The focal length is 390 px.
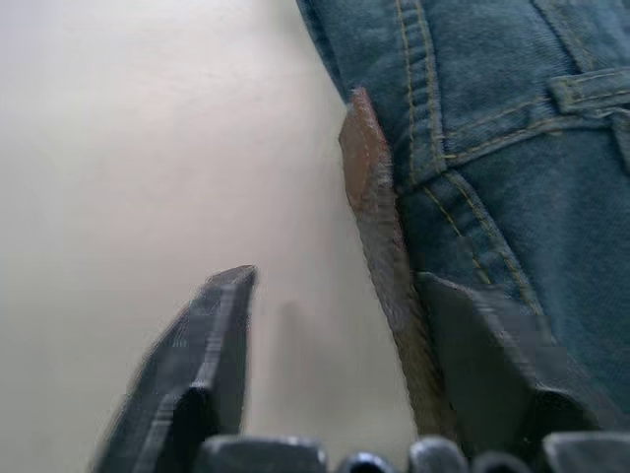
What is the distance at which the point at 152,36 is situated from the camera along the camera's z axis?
169mm

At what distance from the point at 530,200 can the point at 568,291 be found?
25mm

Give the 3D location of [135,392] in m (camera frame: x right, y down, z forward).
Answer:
(-0.027, 0.023, 0.058)

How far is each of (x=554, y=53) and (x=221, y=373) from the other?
0.135 m

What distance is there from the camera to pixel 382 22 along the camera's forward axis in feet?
0.447

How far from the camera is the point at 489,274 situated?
0.099m

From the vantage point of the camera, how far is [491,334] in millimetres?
67

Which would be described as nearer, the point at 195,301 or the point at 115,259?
the point at 195,301

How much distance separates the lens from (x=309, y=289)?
0.128 meters

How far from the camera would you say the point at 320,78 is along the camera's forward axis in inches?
6.30

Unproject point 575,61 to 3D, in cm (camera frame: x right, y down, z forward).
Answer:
(8.1, -5.5, 11.9)

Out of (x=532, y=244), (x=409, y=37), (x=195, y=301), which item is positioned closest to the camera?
(x=195, y=301)

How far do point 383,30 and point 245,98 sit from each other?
2.33 inches

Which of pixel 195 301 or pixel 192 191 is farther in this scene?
pixel 192 191

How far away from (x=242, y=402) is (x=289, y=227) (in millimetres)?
72

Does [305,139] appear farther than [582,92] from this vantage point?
Yes

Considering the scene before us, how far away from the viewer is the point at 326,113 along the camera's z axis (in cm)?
15.3

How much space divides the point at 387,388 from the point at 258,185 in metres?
0.082

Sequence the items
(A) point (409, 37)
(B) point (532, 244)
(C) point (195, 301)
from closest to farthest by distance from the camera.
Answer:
(C) point (195, 301) → (B) point (532, 244) → (A) point (409, 37)

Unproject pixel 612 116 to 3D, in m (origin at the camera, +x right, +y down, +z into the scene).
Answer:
(0.088, -0.036, 0.113)

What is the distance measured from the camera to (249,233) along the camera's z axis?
136 millimetres

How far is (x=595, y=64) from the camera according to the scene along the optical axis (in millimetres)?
122

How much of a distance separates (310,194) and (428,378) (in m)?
0.075
